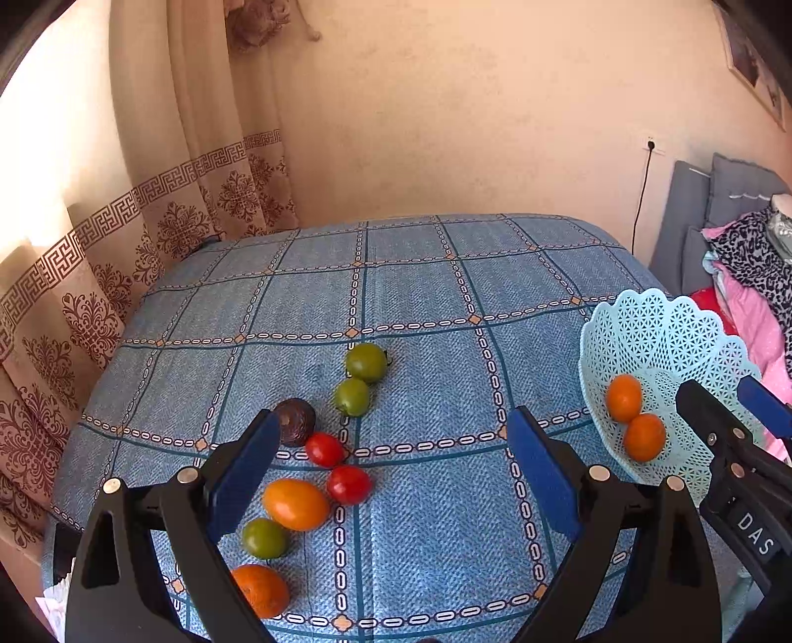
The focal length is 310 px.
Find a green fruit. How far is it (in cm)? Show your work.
Pixel: (367, 360)
Edge pixels: (345, 363), (386, 363)
Apparent size = 386 - 345 = 41 px
True size ≈ 3.4 cm
Distance from the camera = focal length * true size / apparent size = 310 * 3.4 / 41 = 25.7 cm
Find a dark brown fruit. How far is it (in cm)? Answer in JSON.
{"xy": [295, 414], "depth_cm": 21.1}
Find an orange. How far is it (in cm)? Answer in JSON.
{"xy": [644, 436], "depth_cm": 15.5}
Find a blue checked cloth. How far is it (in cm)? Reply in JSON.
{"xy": [476, 306], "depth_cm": 32.2}
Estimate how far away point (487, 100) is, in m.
0.81
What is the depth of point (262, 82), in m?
0.70
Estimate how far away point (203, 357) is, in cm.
29.2
